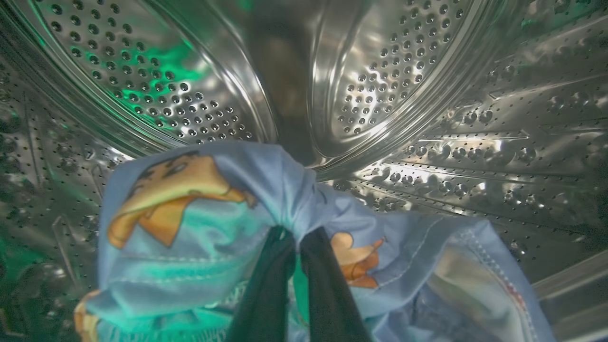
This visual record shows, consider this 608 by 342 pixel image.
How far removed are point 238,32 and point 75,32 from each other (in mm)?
161

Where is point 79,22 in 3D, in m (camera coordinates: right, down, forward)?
(-0.220, -0.158, 0.211)

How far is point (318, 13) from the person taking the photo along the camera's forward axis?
0.714 feet

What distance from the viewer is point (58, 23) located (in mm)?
210

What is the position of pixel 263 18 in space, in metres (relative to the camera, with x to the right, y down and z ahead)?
(-0.039, -0.157, 0.216)

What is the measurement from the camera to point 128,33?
0.722ft

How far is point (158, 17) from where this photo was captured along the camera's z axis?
0.22 meters

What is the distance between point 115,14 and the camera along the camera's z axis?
0.687 feet

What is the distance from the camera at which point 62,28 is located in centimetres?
21.3

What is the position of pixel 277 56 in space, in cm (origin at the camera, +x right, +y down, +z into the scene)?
(-2.8, -13.2, 23.9)

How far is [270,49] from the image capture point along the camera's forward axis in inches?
9.27

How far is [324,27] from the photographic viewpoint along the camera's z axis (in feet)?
0.73

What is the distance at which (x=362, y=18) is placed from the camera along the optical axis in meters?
0.23
